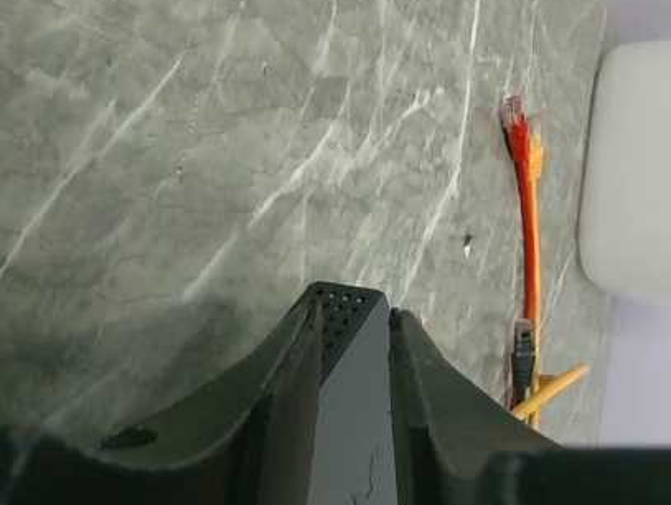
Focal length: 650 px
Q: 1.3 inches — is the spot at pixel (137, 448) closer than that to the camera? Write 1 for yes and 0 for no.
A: 0
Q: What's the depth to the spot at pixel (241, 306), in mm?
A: ~181 millimetres
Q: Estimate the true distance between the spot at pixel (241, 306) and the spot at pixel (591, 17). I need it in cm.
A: ~48 centimetres
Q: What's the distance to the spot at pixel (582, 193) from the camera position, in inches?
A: ~22 inches
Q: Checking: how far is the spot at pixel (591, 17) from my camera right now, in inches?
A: ~21 inches
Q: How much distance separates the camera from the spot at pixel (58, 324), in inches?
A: ~5 inches
